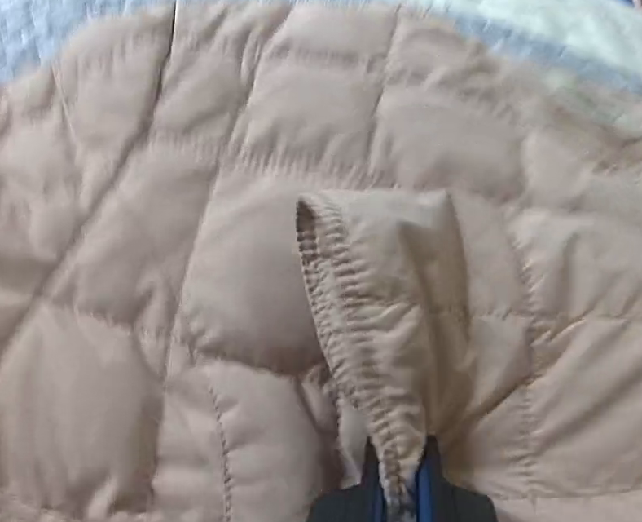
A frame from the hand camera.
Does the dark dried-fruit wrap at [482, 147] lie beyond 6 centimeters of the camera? There isn't a dark dried-fruit wrap in this view.
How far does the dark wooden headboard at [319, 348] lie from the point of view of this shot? I can't find the dark wooden headboard in this picture.
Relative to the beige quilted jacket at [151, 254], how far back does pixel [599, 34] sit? Roughly 17.5 centimeters.
